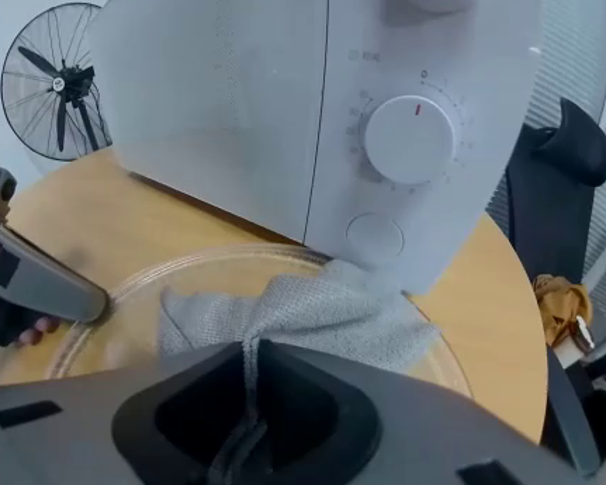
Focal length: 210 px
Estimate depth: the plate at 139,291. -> about 0.126 m
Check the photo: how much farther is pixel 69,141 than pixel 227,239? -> about 0.391 m
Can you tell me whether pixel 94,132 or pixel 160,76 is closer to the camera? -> pixel 160,76
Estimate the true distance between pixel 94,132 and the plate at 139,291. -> about 1.229 m
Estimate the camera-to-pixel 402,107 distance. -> about 0.076 m
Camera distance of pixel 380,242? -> about 0.131 m
